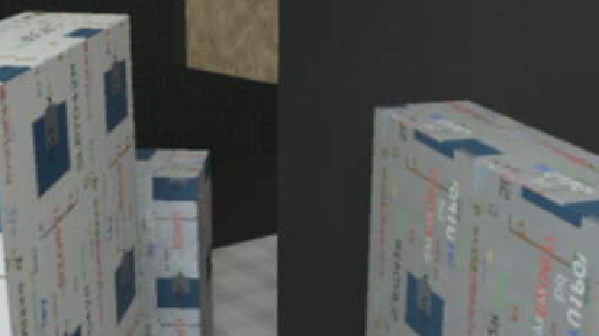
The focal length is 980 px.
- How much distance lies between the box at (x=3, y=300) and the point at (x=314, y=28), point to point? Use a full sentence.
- Taking depth into account, the box at (x=3, y=300) and the point at (x=314, y=28) are 410mm apart.
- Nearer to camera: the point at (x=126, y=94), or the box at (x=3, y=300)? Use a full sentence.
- Between the point at (x=126, y=94) and the box at (x=3, y=300), the lens is nearest to the box at (x=3, y=300).
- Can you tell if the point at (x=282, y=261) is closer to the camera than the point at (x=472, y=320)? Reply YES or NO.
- NO
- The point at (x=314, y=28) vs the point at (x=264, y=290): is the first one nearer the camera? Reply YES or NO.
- YES
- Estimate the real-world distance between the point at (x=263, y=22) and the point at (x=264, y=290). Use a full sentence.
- The straight-line distance between the point at (x=263, y=22) and the point at (x=264, y=290) is 299mm.
